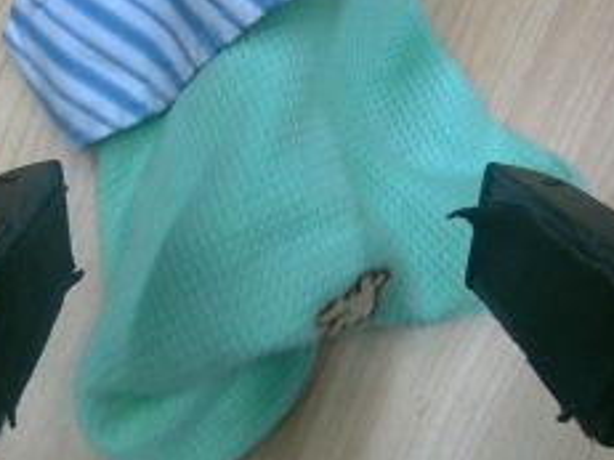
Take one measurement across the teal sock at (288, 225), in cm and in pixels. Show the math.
Physical size ≈ 13.0 cm
Edges: (78, 389), (469, 86)
Apparent size = √((469 - 78)² + (389 - 86)²) = 495 px
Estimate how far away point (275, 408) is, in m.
0.14
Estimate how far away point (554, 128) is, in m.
0.17
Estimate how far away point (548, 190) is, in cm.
8.7
